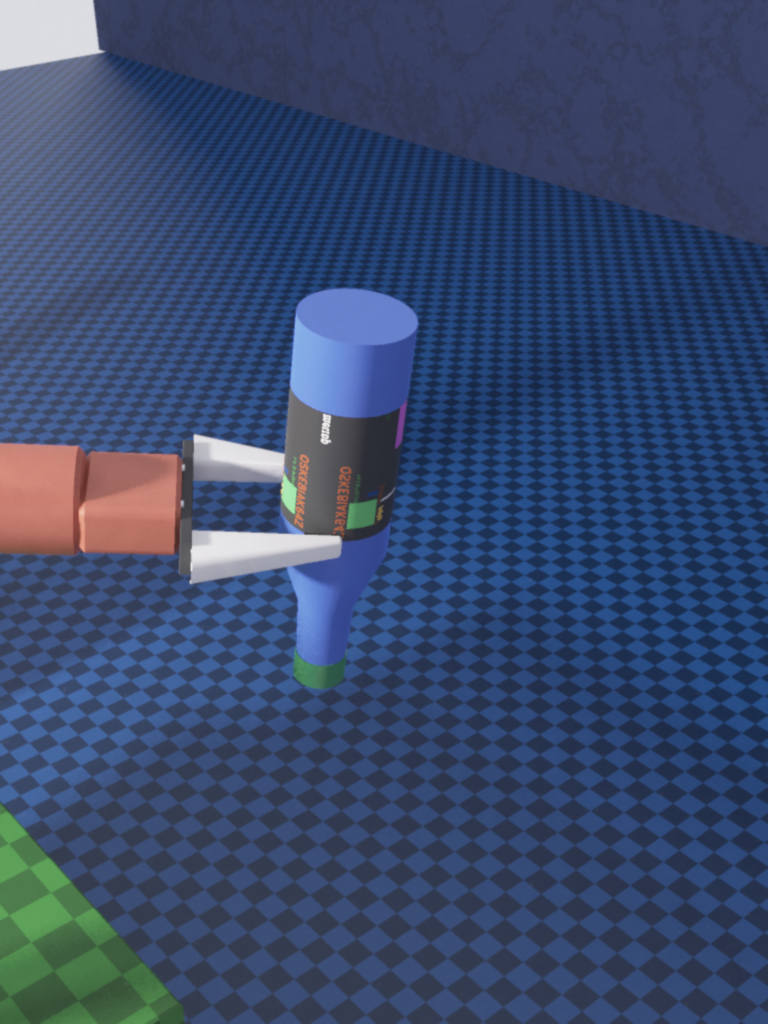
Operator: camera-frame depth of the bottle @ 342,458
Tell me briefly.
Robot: I'd estimate 0.70 metres.
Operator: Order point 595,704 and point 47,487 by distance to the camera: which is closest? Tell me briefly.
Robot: Point 47,487 is closer.
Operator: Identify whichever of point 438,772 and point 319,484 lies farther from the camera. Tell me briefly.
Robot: Point 438,772 sits farther back.
